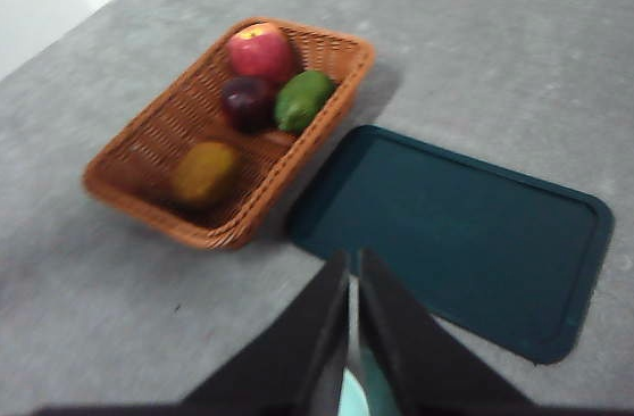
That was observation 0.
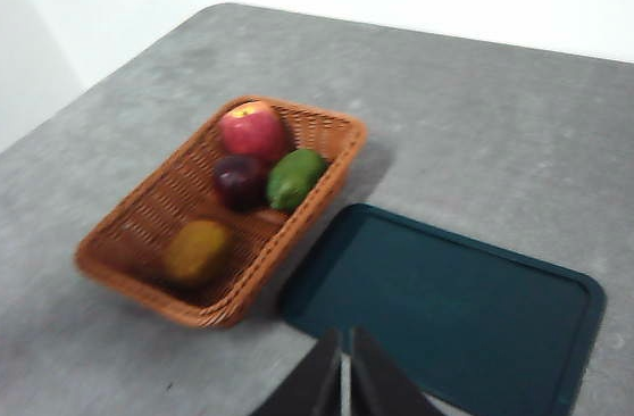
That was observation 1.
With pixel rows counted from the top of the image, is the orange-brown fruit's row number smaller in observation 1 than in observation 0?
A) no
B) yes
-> A
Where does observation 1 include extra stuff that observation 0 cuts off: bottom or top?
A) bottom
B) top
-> B
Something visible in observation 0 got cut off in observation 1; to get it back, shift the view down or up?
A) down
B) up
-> A
